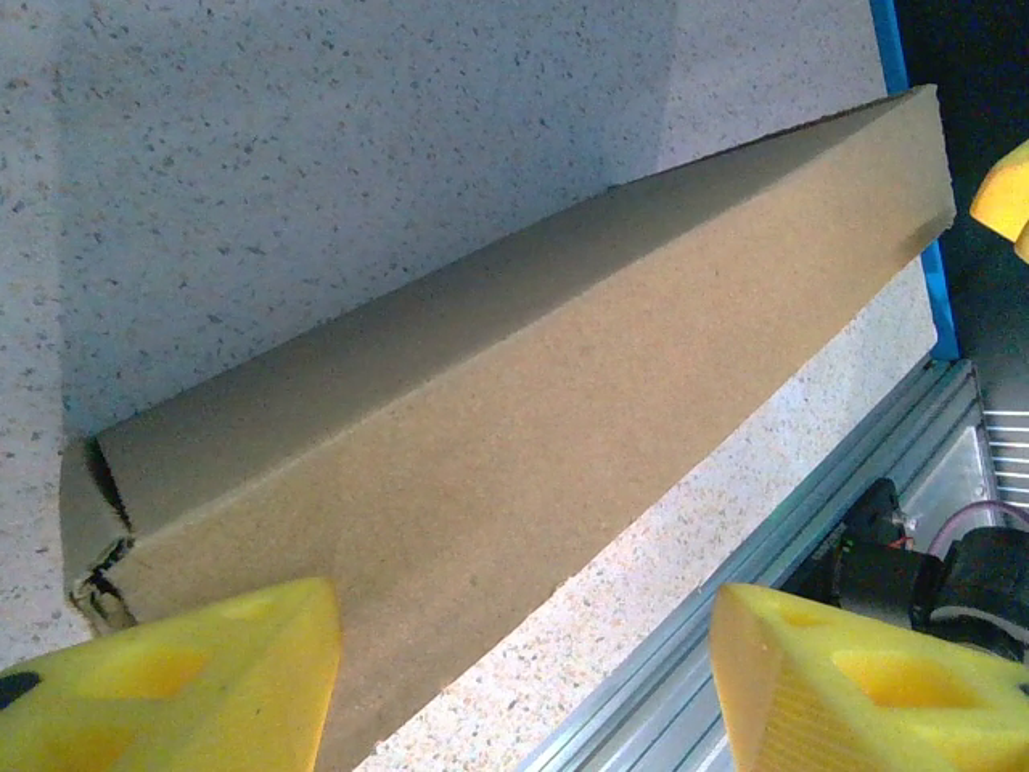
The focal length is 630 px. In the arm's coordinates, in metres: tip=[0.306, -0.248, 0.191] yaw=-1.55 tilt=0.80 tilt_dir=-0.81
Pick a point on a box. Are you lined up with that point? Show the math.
Box: pixel (531, 402)
Where the gripper would land if it went straight down: (458, 585)
Error right in the image ≈ 0.016 m
Error up in the image ≈ 0.032 m
Image right, in the arm's axes = (cos(yaw), sin(yaw)) = (cos(-1.55), sin(-1.55)) = (0.021, -1.000)
Image up, in the arm's axes = (-sin(yaw), cos(yaw)) = (1.000, 0.021)
Move = error right × image right + error up × image up = 0.016 × (0.021, -1.000) + 0.032 × (1.000, 0.021) = (0.032, -0.015) m
Goal = tip + move = (0.306, -0.248) + (0.032, -0.015) = (0.338, -0.263) m
Distance to move = √(0.032² + (-0.015)²) = 0.035 m
Lined up (within 0.02 m)? 0.035 ≥ 0.02, so no
